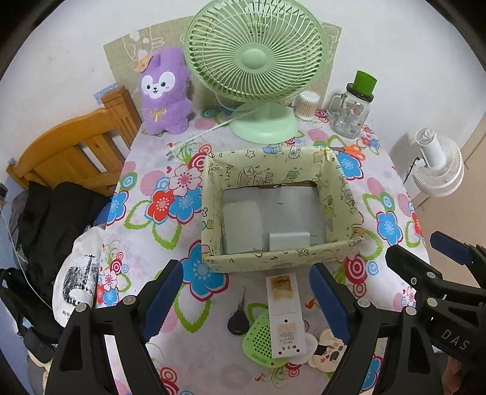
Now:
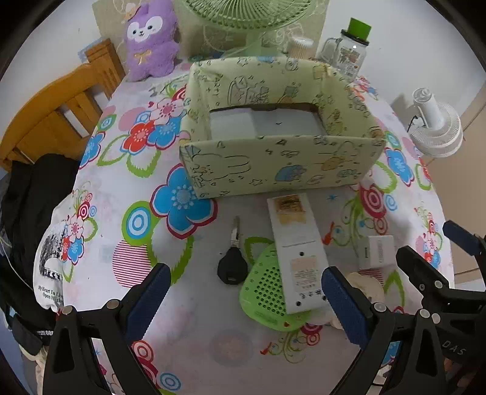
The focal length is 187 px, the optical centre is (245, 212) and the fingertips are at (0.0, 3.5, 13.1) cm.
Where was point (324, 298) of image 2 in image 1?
[298, 351]
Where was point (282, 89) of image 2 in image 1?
[285, 173]
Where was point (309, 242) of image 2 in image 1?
[292, 313]
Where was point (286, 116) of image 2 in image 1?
[289, 194]
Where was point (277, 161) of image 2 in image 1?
[272, 263]
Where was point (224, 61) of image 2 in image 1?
[234, 154]
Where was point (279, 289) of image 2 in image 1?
[269, 341]
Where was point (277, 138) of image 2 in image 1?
[271, 256]
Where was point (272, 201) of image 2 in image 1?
[269, 280]
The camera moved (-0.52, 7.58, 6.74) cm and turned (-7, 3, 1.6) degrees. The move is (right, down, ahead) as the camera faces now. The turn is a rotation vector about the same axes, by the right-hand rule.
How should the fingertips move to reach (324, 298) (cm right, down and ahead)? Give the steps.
Match in image 1: (298, 351)
Lens distortion: too large to triangulate
Depth by eye ~ 13.5 cm
Right of the camera ~ 6.7 cm
Down from the camera ~ 7.3 cm
Offset = (right, down, depth) - fingertips = (6.7, 7.3, 13.5) - (0.0, 3.5, 13.1) = (6.7, 3.8, 0.4) cm
Between the fingers? no
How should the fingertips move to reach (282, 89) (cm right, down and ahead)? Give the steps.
Match in image 1: (285, 173)
Lens distortion: too large to triangulate
Depth by eye ~ 22.3 cm
Right of the camera ~ 5.5 cm
Down from the camera ~ -17.7 cm
Offset = (right, down, depth) - fingertips = (5.5, -17.7, 22.3) - (0.0, 3.5, 13.1) = (5.5, -21.2, 9.2) cm
Between the fingers? no
